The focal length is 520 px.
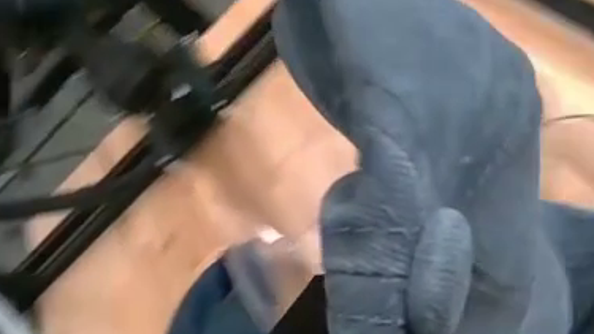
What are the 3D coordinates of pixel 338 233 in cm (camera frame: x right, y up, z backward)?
(0.7, -1.1, -8.6)

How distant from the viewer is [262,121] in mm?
659

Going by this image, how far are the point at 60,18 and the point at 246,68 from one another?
49.1 centimetres

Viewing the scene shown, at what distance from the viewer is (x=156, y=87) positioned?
659 mm

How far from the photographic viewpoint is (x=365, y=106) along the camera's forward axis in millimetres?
97

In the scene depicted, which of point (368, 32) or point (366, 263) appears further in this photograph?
point (368, 32)

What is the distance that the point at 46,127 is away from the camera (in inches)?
126.70

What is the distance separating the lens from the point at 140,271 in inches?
25.98

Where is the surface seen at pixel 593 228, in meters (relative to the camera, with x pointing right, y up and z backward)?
(0.200, -0.042, -0.344)

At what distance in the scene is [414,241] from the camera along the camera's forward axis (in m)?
0.084

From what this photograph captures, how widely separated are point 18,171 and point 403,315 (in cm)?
351.0

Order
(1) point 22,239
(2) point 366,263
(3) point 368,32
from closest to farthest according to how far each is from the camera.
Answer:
1. (2) point 366,263
2. (3) point 368,32
3. (1) point 22,239

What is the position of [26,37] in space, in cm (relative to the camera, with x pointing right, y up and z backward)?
(-11.9, 5.7, -22.9)

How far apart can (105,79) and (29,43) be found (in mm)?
396

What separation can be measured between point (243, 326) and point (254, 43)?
44.5 cm

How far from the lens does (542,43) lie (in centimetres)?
48.0

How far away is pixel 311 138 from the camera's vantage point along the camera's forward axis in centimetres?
59.4

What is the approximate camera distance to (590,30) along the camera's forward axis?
45.4cm

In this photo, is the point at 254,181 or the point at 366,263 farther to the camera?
the point at 254,181

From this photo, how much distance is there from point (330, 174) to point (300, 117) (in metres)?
0.101

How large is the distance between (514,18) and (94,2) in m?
0.418

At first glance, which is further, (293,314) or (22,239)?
(22,239)

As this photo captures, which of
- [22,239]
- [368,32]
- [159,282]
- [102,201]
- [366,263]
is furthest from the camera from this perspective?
[22,239]
